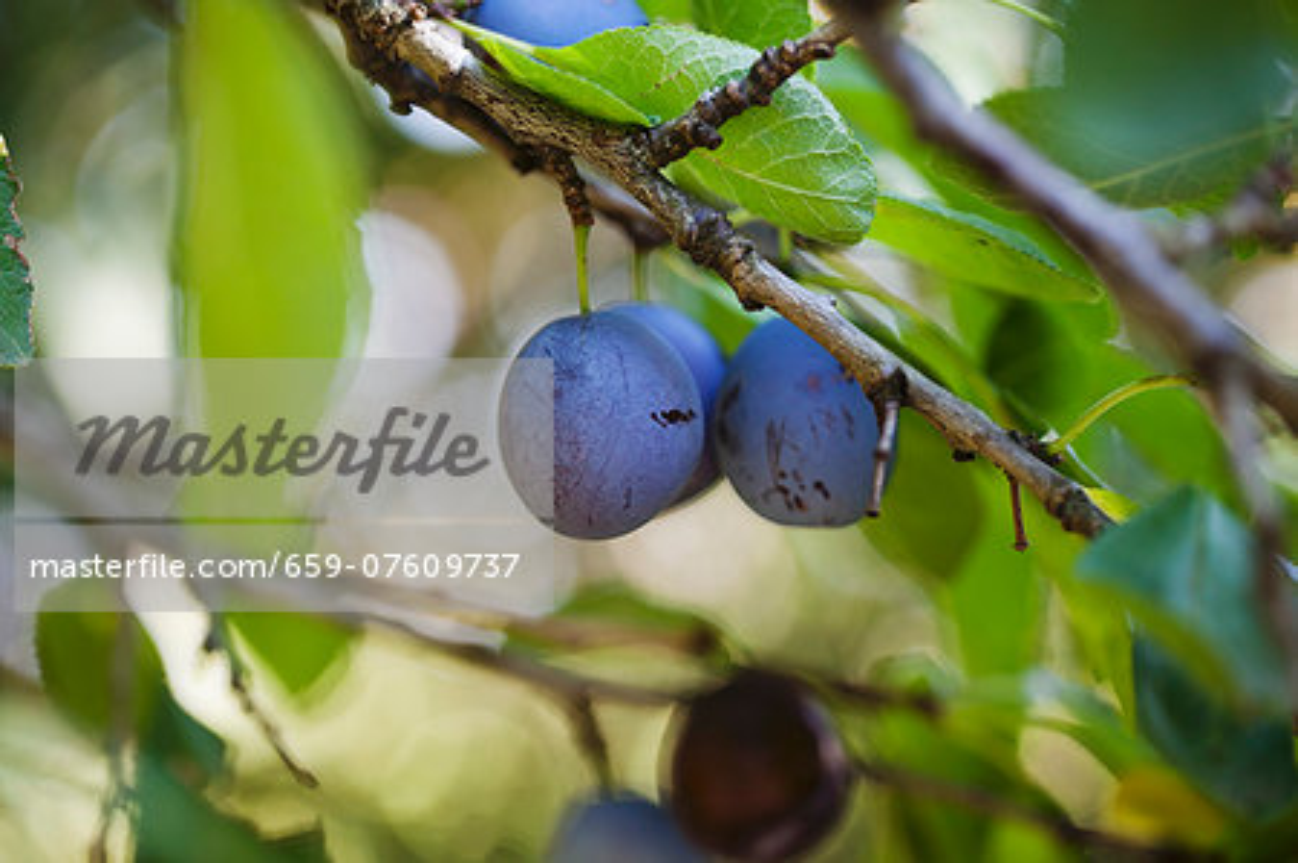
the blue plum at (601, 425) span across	3.3cm
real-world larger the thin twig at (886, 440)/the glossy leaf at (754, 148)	the glossy leaf
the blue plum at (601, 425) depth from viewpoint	31.8cm
